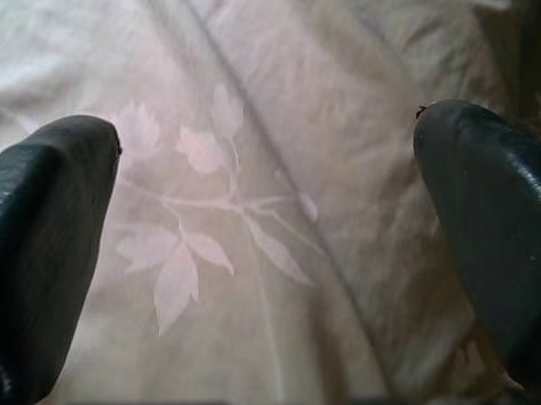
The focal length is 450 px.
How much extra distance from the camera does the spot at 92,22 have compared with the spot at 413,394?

7.5 cm

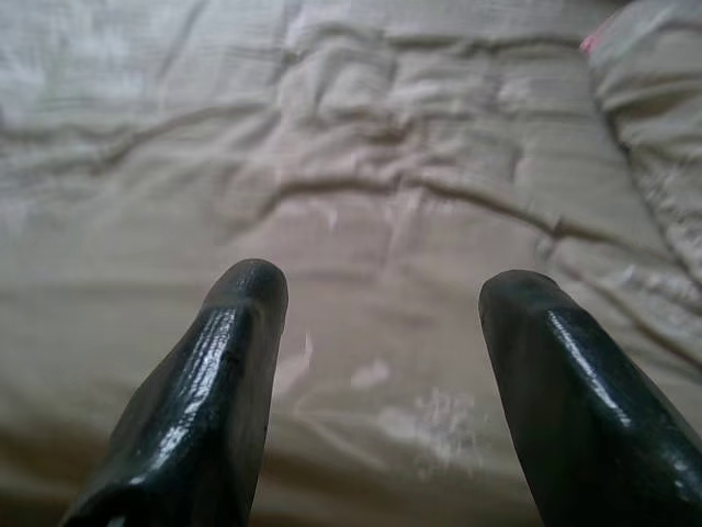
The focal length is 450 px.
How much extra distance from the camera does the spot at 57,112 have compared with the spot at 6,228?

10.1 cm

